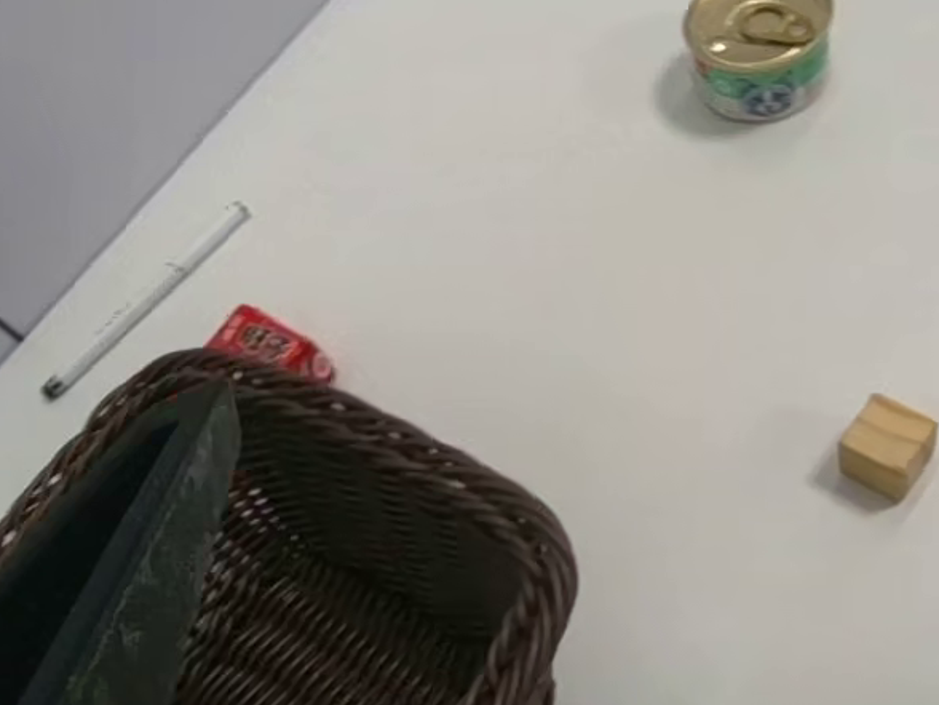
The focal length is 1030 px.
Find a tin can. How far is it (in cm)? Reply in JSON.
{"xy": [759, 18], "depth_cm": 46.1}
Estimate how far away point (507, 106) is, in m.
0.524
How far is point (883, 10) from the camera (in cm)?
48.0
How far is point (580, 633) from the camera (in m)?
0.386
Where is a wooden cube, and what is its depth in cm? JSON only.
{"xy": [887, 445], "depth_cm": 36.1}
